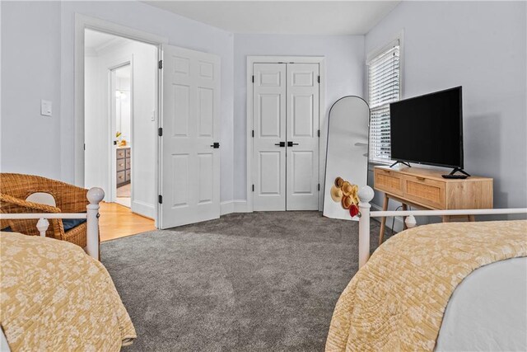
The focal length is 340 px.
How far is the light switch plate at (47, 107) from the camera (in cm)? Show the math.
Opposite edges: (46, 99), (46, 116)
Physical size ≈ 13.8 cm
Size in the image = 116 - 99 = 17 px
Distance from the camera = focal length × physical size / size in the image = 340 × 13.8 / 17 = 276.0 cm
